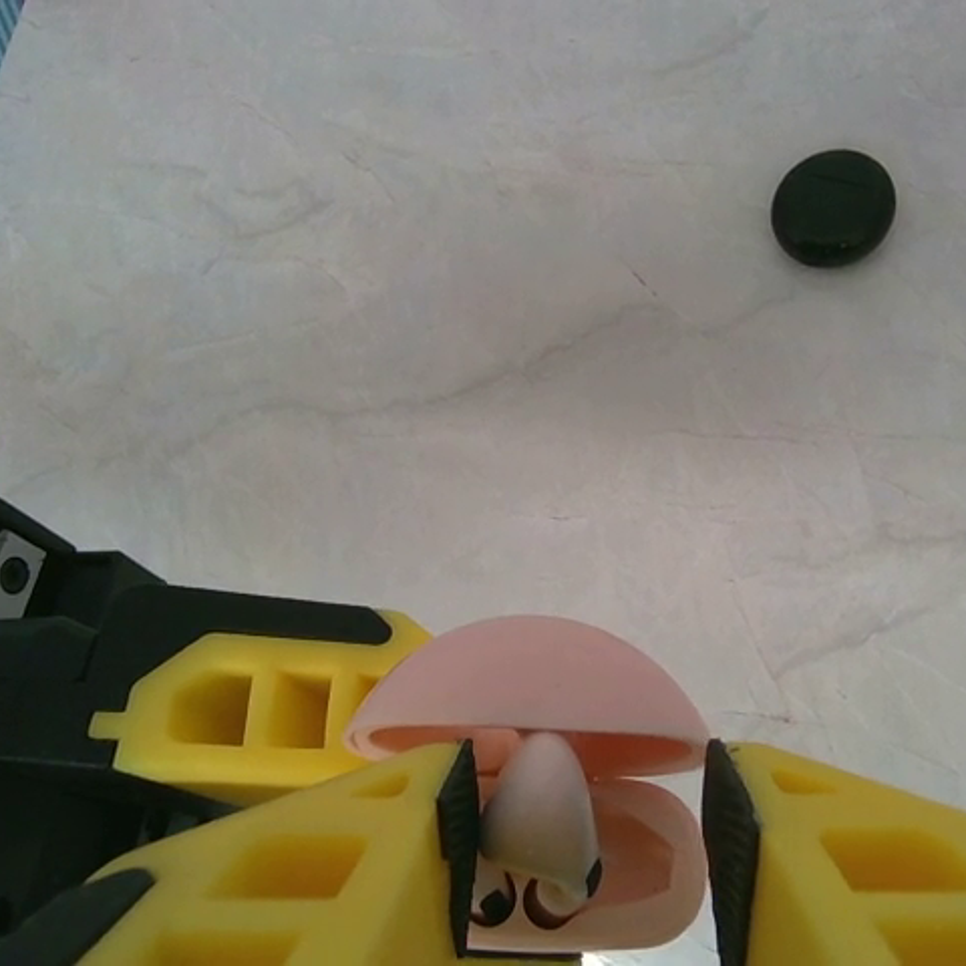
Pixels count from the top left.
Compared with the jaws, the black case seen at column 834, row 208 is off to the right.
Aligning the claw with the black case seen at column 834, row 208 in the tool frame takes 10 cm right and 3 cm up.
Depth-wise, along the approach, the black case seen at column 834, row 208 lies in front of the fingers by 27 cm.
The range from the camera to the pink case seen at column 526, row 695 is 10 cm.
